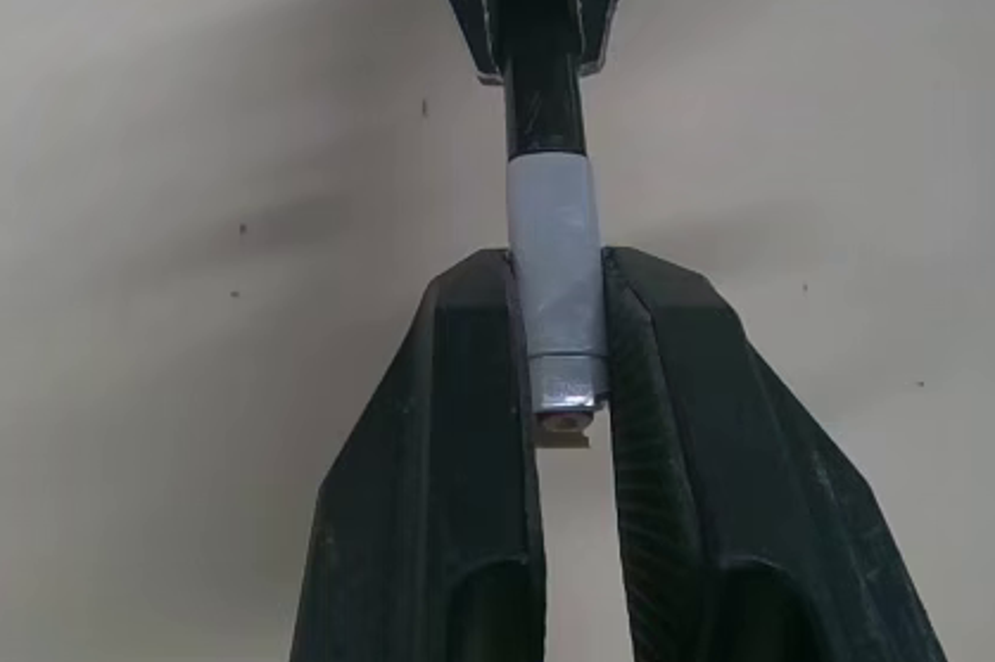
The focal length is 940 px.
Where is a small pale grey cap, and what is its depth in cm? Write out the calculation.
Pixel: (559, 257)
Edges: (544, 152), (578, 427)
Span in the image = √((578 − 544)² + (427 − 152)²) = 277 px
True span ≈ 2.9 cm
Depth = focal length × true span / span in the image = 940 × 2.9 / 277 = 9.8 cm
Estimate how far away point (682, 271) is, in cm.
8.9
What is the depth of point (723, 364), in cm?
7.3
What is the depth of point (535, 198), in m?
0.10
